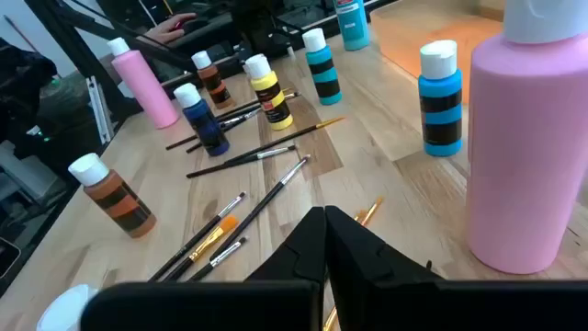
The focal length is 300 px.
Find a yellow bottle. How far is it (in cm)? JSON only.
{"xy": [264, 78], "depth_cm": 36.6}
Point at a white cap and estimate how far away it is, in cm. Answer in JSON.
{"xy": [439, 51], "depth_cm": 22.9}
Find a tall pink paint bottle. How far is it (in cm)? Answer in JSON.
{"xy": [529, 62], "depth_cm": 11.5}
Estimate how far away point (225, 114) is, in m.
0.520
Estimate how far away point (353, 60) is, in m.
0.531
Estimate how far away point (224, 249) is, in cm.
27.7
